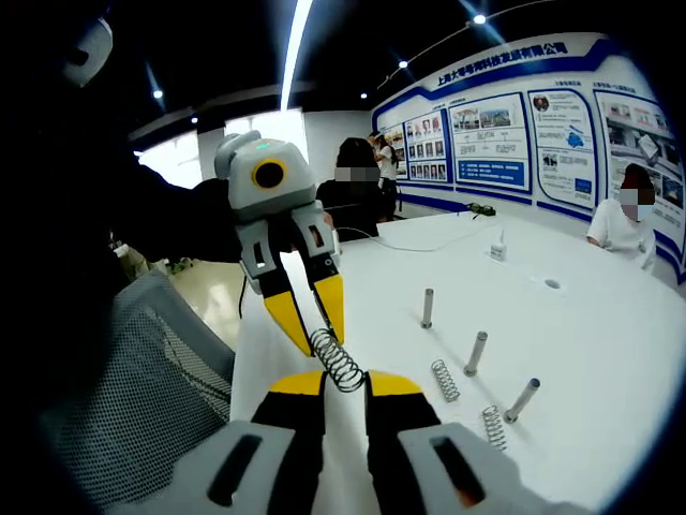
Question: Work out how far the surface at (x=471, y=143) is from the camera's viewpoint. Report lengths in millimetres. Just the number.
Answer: 2097

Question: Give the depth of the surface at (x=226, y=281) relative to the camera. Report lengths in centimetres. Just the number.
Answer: 248.2

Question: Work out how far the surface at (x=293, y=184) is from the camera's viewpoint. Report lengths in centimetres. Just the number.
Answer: 17.3

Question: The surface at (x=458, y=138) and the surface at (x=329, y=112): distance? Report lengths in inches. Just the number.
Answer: 118.5

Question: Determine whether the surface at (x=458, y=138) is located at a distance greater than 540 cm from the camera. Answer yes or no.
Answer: no

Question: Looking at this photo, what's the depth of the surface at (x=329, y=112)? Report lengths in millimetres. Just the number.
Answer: 4022

